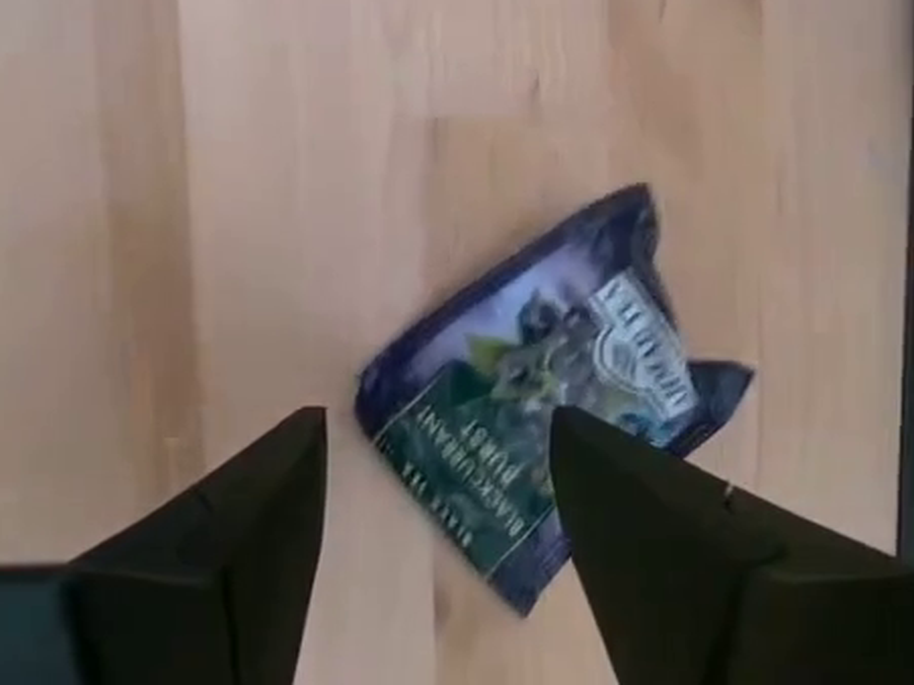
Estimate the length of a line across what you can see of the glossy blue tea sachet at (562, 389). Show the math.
True size ≈ 6.5 cm
Edge pixels: (426, 506), (666, 301)
Apparent size = sqrt((666 - 426)^2 + (506 - 301)^2) = 316 px
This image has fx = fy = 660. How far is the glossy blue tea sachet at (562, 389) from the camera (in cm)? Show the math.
Depth = focal length * true size / apparent size = 660 * 6.5 / 316 = 13.6 cm
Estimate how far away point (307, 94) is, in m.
0.123
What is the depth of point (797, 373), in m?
0.173
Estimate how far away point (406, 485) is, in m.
0.134
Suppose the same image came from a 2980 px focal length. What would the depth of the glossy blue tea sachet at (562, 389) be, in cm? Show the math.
Depth = focal length * true size / apparent size = 2980 * 6.5 / 316 = 61.3 cm
